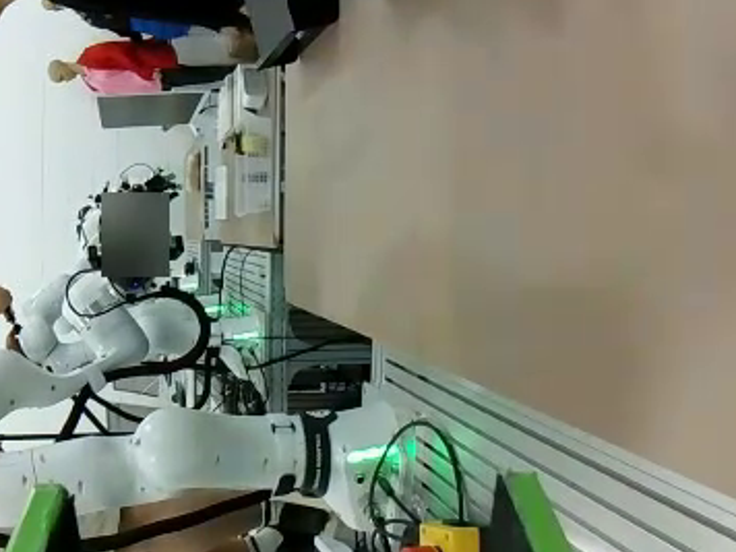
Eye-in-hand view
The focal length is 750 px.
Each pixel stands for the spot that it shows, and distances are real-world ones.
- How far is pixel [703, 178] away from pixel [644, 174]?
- I'd say 1.9 inches.
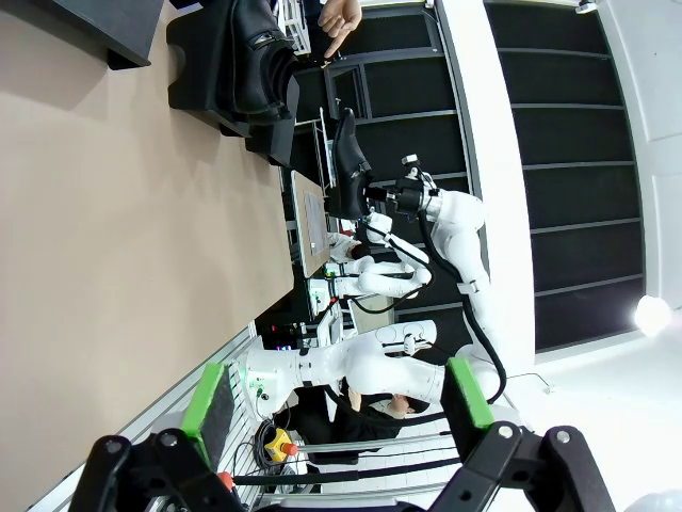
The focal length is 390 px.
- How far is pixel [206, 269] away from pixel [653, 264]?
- I'd say 213.4 inches.
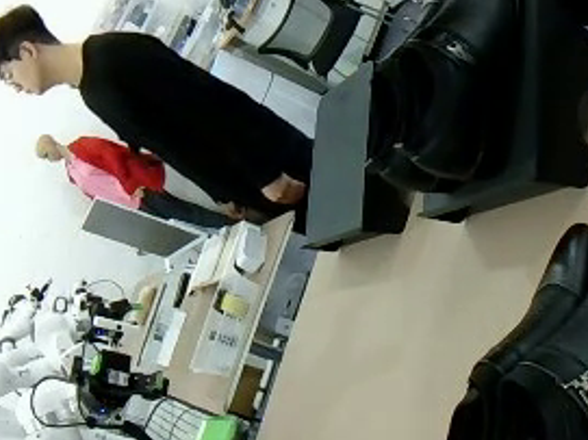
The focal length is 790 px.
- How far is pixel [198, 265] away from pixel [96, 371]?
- I'd say 65.4 inches.
